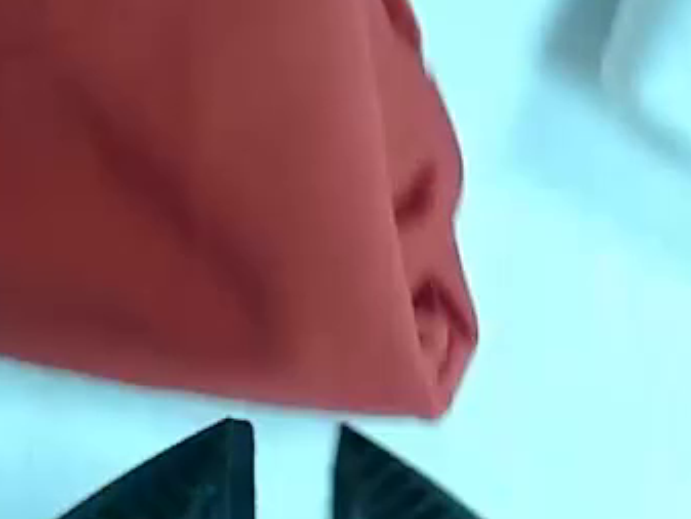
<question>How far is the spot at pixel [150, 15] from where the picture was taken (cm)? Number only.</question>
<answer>14.4</answer>
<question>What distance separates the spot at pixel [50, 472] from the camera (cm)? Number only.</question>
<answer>17.5</answer>
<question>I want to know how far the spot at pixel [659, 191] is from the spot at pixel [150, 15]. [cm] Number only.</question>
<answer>10.4</answer>
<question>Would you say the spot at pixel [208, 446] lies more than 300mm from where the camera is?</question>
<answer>No.</answer>
